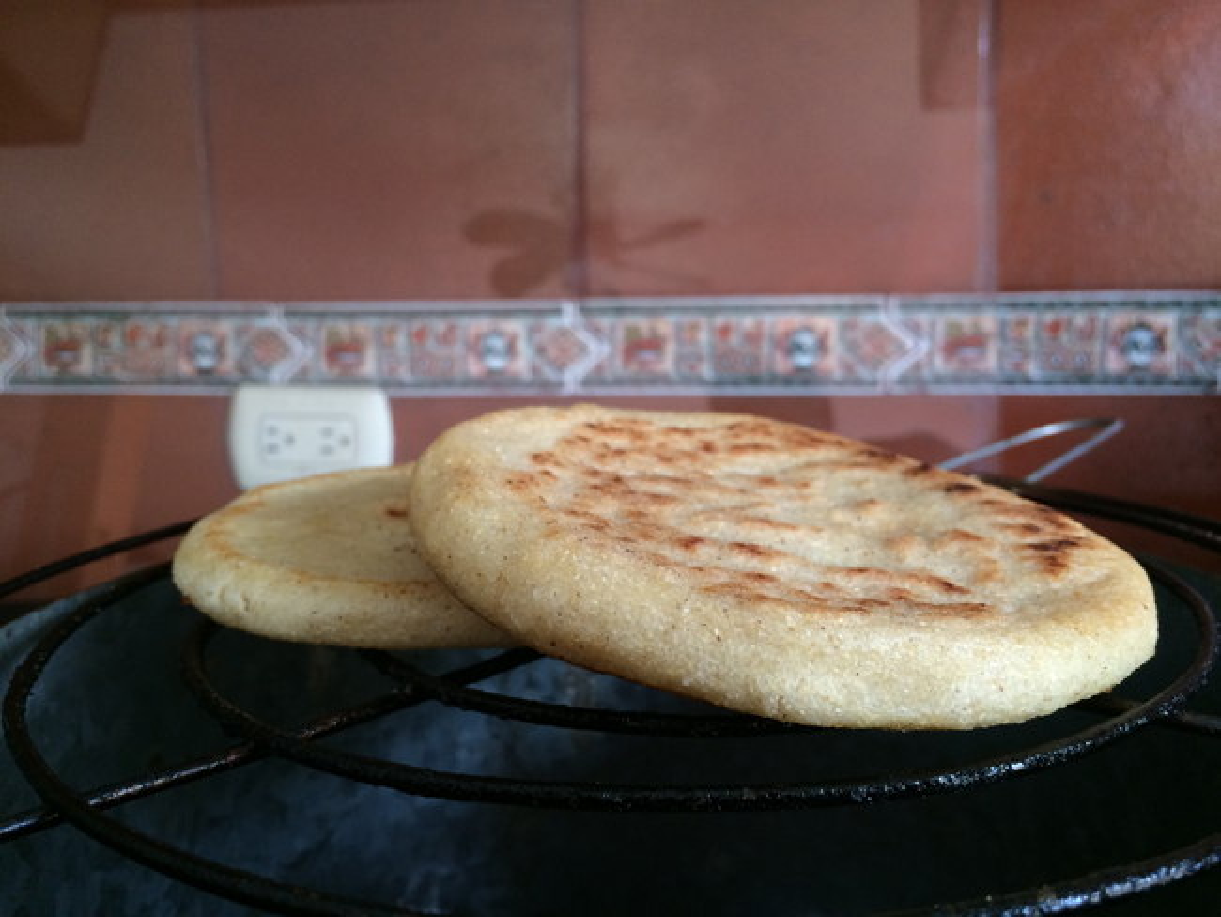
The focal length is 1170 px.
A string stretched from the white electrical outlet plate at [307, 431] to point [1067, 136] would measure 21.4 inches.
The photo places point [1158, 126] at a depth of 29.5 inches.
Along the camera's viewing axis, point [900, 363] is 31.4 inches out.
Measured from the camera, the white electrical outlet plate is 31.7 inches away.
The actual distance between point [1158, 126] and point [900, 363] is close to 8.6 inches.
